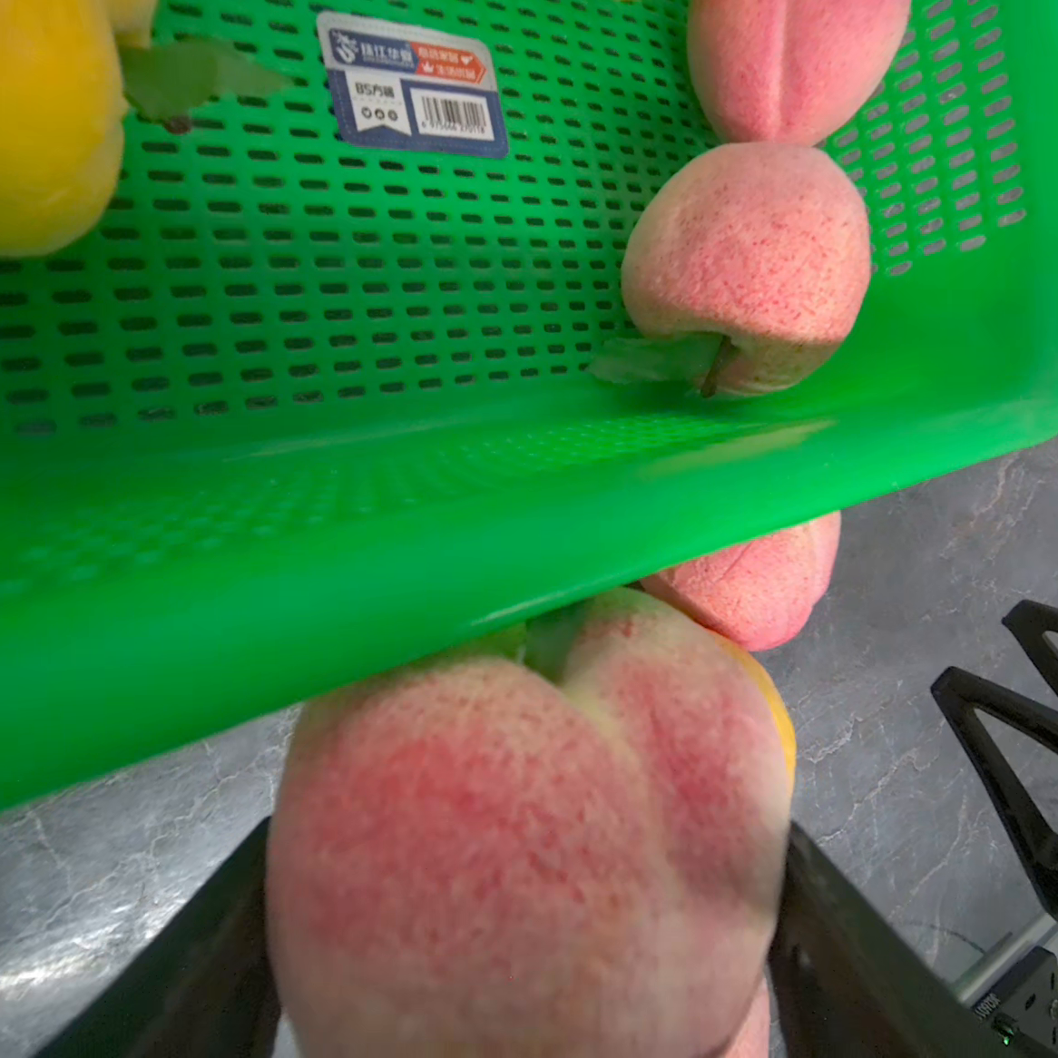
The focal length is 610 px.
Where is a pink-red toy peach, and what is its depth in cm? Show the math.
Position in the image: (793, 34)
Endpoints: (689, 56), (894, 56)
Span in the image = 894 - 689 = 205 px
True span ≈ 6.8 cm
Distance = focal length · true span / span in the image = 610 · 6.8 / 205 = 20.2 cm
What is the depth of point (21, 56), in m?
0.093
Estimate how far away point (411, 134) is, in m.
0.180
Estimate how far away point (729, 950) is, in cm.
7.4
